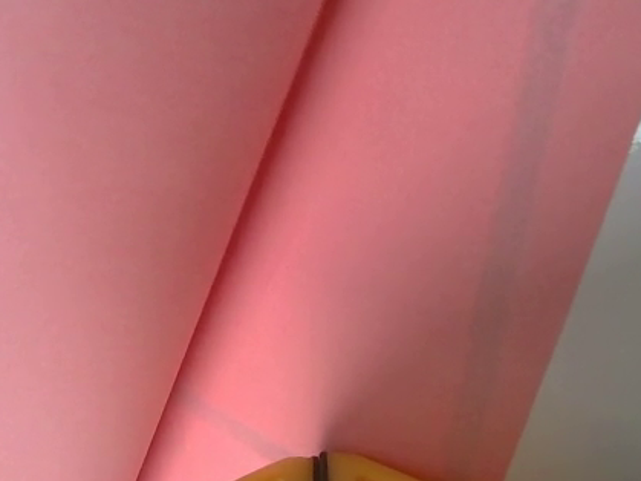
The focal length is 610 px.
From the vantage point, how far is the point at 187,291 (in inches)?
3.87

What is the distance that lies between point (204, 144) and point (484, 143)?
0.04 metres

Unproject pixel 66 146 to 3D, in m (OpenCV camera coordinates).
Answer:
(-0.033, -0.012, 0.078)

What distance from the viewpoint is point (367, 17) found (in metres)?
0.07

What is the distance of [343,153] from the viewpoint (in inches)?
3.16

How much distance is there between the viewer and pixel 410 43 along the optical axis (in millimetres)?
72

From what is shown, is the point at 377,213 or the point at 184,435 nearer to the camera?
the point at 377,213

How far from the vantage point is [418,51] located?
2.81 inches

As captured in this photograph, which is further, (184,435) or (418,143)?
(184,435)

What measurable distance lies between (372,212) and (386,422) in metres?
0.03

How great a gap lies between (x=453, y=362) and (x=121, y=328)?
53 mm

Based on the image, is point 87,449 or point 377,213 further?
point 87,449

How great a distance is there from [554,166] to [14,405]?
0.09m

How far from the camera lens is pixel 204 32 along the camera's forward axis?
3.11 inches

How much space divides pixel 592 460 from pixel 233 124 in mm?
63

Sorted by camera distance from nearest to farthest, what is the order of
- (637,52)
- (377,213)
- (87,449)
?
(637,52), (377,213), (87,449)

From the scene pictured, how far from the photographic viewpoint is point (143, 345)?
9.9 cm

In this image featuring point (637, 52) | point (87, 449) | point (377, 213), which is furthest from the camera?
point (87, 449)

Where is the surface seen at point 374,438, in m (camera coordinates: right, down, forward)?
(0.008, 0.028, 0.085)

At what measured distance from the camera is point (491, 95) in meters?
0.07

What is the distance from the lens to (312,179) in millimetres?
84

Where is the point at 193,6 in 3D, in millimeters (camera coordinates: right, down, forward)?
(-16, -29, 77)
